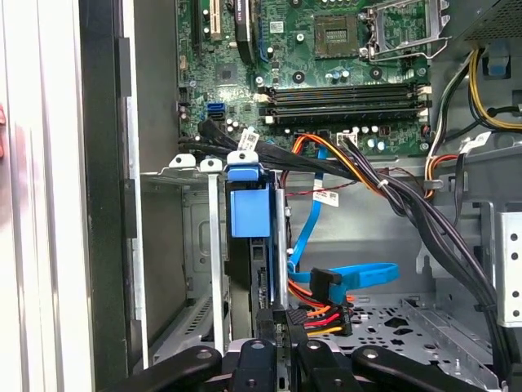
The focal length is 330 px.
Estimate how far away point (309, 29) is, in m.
0.32
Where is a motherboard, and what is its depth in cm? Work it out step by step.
Position in the image: (280, 69)
Edge pixels: (179, 77), (428, 77)
Apparent span = 428 - 179 = 249 px
Actual span ≈ 24.7 cm
Depth = focal length * actual span / apparent span = 330 * 24.7 / 249 = 32.7 cm
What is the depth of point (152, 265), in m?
0.24
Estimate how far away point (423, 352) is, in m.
0.23
